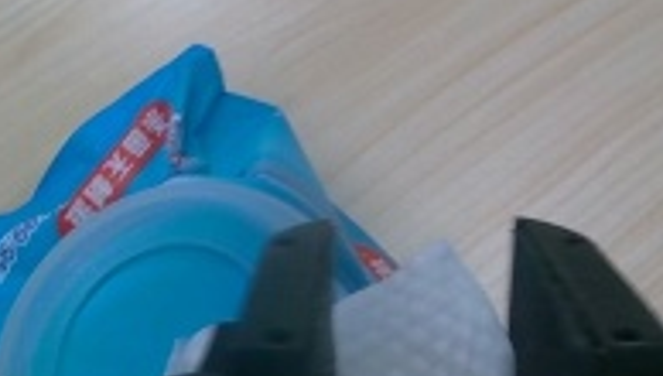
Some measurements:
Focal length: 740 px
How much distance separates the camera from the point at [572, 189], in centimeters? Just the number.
24.4
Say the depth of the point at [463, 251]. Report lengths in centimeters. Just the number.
23.4
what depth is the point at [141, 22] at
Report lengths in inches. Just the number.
11.4
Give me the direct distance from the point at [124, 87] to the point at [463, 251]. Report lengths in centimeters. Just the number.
13.5
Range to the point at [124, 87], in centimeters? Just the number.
27.3
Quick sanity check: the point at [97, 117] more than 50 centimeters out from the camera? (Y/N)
N.
